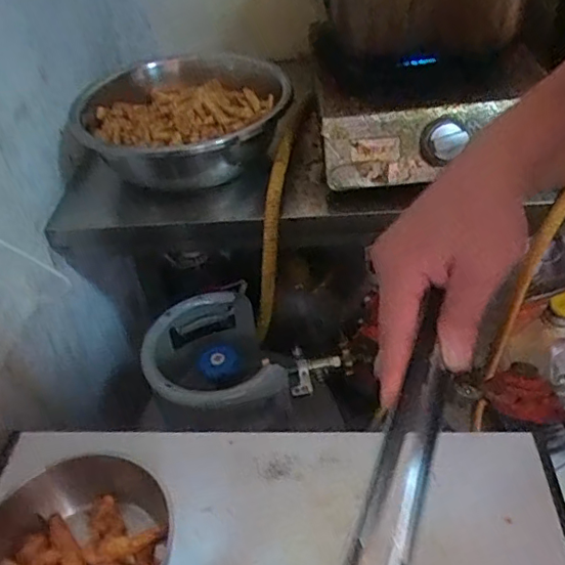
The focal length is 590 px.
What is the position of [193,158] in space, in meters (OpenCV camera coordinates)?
(-0.107, -0.150, 0.713)

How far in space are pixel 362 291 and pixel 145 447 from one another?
621mm

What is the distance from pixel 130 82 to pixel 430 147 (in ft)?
1.460

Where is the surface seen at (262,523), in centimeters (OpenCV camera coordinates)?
(-1.8, 21.3, 52.2)

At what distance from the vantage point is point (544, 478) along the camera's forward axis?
20.73 inches

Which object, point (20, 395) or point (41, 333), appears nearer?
point (20, 395)

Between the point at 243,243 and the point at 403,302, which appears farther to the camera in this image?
the point at 243,243

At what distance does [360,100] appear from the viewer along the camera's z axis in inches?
28.24

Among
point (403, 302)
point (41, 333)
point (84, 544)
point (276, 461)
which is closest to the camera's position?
point (403, 302)

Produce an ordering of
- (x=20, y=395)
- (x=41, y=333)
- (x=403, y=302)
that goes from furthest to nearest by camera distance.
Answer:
1. (x=41, y=333)
2. (x=20, y=395)
3. (x=403, y=302)

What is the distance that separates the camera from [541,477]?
1.727 ft

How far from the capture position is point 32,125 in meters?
0.792

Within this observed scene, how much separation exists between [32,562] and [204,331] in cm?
39.3

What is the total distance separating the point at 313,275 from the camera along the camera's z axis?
1057mm

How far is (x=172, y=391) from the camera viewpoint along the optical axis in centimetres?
68.0

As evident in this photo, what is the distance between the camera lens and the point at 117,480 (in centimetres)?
52.6

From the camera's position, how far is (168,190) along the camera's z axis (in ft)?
2.482

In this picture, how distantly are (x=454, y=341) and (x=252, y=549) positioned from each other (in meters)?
0.285

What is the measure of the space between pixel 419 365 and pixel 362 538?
10.3 centimetres

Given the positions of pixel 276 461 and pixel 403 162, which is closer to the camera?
pixel 276 461

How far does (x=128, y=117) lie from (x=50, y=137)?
0.379 feet

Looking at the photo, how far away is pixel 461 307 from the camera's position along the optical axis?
335 mm

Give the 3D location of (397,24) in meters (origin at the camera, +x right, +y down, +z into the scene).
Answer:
(0.129, -0.290, 0.663)
